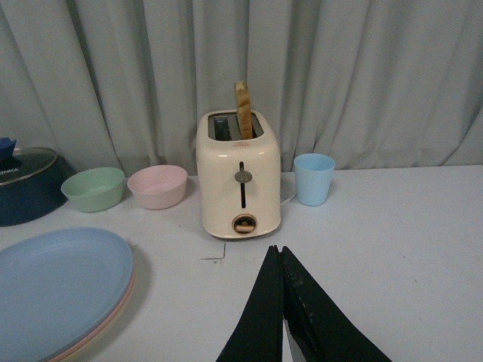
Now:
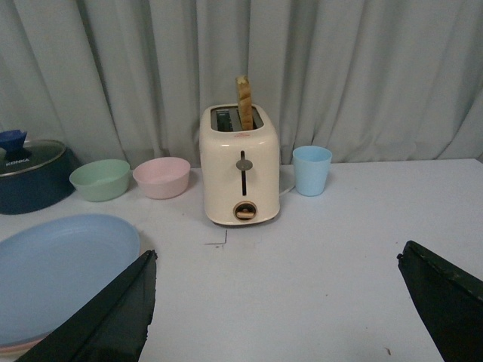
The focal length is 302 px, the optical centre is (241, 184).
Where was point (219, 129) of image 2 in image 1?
[217, 137]
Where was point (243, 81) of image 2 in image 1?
[242, 87]
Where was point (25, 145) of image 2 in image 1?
[14, 154]
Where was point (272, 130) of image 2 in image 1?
[272, 139]
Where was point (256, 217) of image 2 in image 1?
[256, 230]
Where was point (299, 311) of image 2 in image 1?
hidden
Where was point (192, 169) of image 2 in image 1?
[189, 177]
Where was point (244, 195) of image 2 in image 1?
[243, 208]
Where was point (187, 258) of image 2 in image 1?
[183, 275]
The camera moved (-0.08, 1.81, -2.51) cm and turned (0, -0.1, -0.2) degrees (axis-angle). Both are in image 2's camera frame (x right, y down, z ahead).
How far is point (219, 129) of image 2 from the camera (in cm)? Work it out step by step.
Same point in image 1: (217, 137)
Lens distortion: small
Corrected for the turn = (217, 137) rotated by (0, 0.1, 0.2) degrees = (218, 137)
Shift in y = 137 - 129 = 8 px, too small to triangulate
Depth: about 50.7 cm
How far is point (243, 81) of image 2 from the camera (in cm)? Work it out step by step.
Same point in image 1: (242, 87)
Lens distortion: small
Corrected for the turn = (242, 87) rotated by (0, 0.1, 0.2) degrees = (243, 87)
Shift in y = 87 - 81 = 6 px, too small to triangulate
Depth: about 50.3 cm
